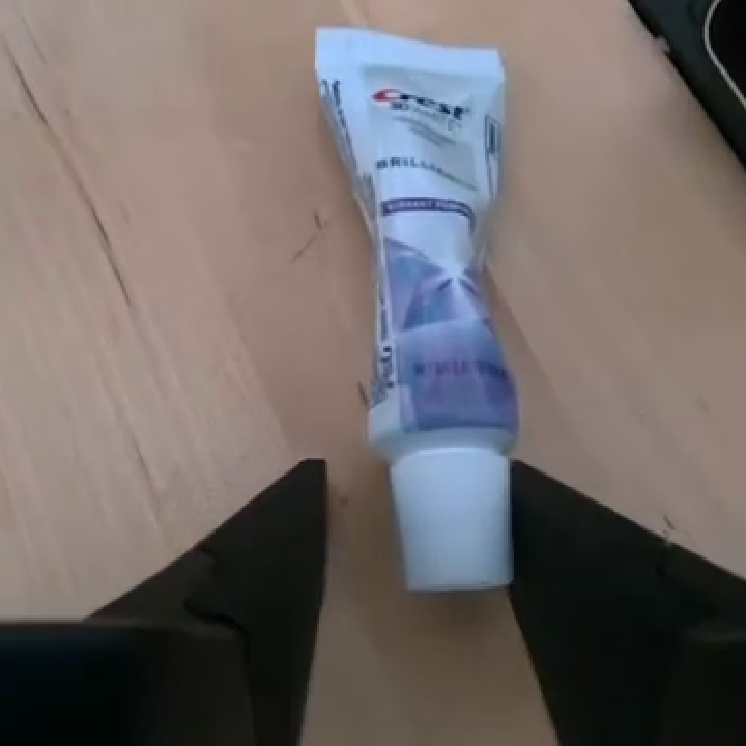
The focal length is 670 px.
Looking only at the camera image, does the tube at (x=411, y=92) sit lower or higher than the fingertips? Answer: In the camera image, the tube at (x=411, y=92) appears higher than the fingertips.
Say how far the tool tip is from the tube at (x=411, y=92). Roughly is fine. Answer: It measures 3 in.
